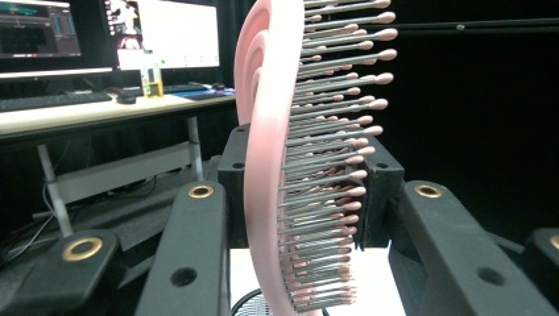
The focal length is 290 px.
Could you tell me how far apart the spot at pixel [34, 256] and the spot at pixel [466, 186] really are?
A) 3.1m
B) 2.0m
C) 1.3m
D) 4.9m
B
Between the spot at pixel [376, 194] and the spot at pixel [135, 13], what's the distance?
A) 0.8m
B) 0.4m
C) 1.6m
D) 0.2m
C
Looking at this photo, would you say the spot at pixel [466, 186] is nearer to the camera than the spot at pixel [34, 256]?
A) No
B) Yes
B
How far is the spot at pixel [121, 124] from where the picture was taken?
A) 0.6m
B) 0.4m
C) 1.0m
C
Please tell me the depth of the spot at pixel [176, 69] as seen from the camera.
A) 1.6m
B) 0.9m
A
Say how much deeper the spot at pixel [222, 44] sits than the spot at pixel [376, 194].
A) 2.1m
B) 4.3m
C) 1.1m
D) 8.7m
A
